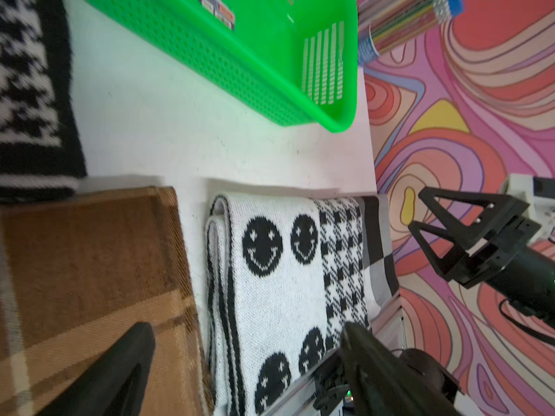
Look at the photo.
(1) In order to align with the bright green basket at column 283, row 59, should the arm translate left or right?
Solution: right
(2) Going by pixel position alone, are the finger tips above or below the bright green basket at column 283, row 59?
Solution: below
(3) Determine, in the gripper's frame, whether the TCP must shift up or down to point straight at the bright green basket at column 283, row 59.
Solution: up
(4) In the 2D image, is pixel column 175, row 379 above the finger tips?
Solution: no
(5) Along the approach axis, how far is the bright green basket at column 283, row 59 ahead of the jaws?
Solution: 0.386 metres
